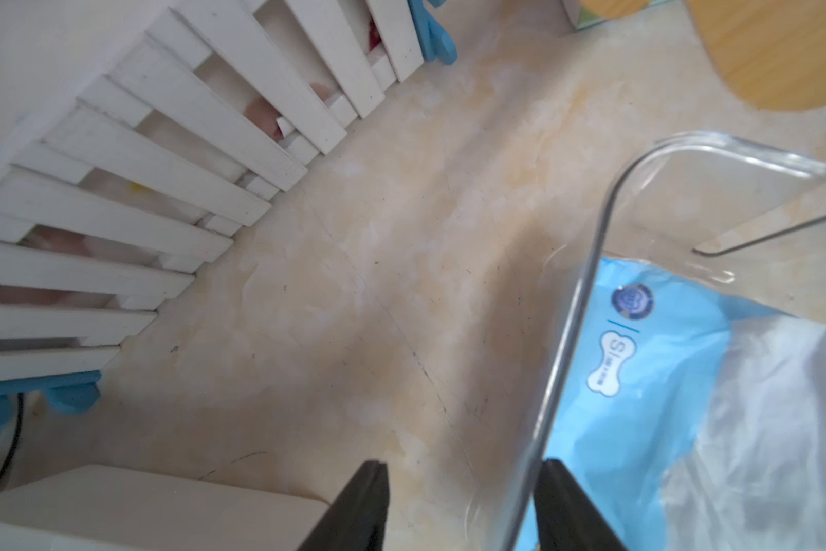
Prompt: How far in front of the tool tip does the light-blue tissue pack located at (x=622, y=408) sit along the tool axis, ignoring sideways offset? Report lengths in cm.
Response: Around 2.7 cm

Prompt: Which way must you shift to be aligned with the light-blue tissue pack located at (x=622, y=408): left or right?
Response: Right

